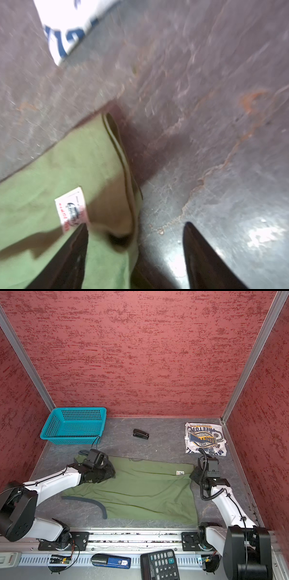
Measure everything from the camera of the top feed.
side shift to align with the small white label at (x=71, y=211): left 7 centimeters
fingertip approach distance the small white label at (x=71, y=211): 7 centimeters
